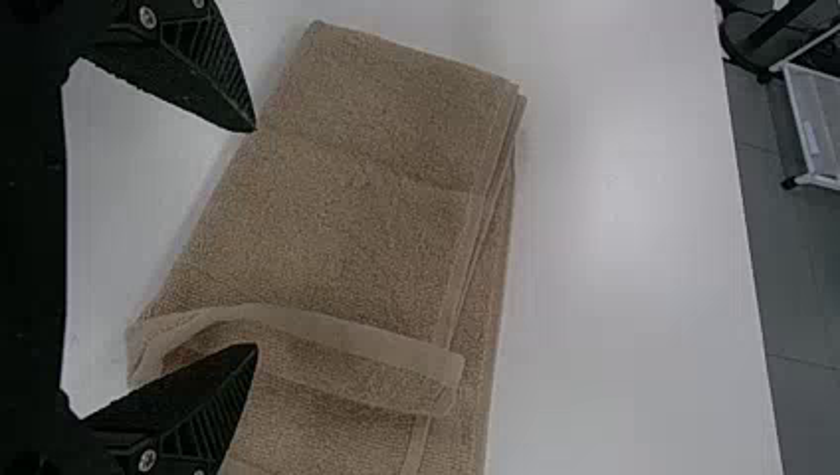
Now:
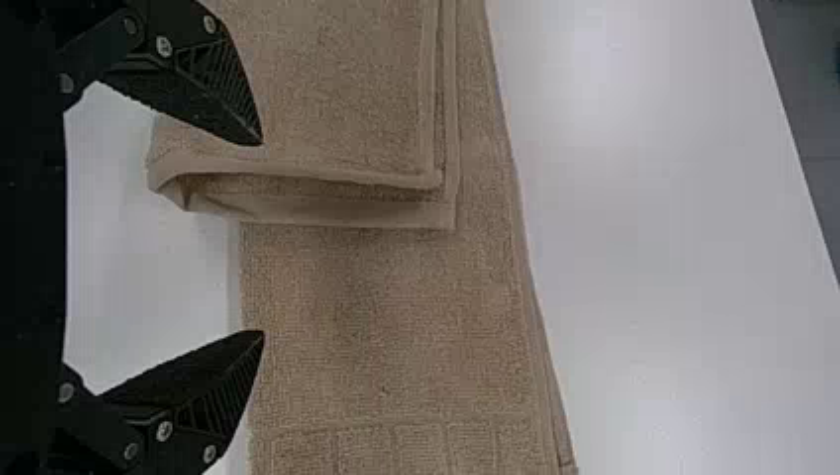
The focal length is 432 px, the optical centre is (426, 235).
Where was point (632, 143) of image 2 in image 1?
out of view
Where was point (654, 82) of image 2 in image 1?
[642, 401]
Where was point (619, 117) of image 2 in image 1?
[594, 443]
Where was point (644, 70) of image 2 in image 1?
[633, 385]
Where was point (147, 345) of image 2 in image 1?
out of view
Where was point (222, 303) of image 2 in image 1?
out of view
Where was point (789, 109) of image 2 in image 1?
[795, 307]
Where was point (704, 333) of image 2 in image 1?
out of view
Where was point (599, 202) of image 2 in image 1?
out of view
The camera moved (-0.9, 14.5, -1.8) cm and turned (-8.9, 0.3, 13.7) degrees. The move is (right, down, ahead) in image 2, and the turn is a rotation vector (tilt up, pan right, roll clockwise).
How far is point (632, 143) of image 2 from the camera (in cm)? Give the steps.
Same point in image 1: out of view, so can't triangulate
Depth by eye ≈ 30.3 cm
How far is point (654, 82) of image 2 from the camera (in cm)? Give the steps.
Same point in image 1: (642, 401)
Lens distortion: small
Corrected for the turn = (642, 401) rotated by (8.9, -0.3, -13.7) degrees = (655, 276)
Parallax in y = 276 - 82 = 194 px
Pixels from centre = 276 - 235 = 41 px
Depth = (focal length × move down - pixels from centre × move ahead) / parallax = (432 × 14.5 - 41 × (-1.8)) / 194 = (6264 - (-73.8)) / 194 = 6337.8 / 194 = 32.7 cm
